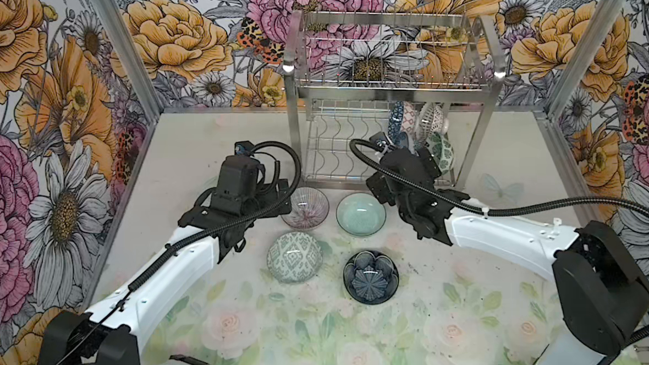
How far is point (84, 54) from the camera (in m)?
0.92
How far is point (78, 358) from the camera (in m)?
0.46
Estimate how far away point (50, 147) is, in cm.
81.3
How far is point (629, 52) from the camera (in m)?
0.97
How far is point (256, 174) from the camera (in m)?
0.68
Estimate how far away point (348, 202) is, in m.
0.98
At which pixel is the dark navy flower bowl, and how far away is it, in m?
(370, 277), 0.896 m
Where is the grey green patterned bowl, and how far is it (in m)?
(293, 256), 0.925 m
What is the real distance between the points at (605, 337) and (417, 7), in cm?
79.2
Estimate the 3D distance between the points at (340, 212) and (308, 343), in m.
0.28
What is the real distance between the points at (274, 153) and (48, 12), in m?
0.53
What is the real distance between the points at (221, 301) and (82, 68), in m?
0.59
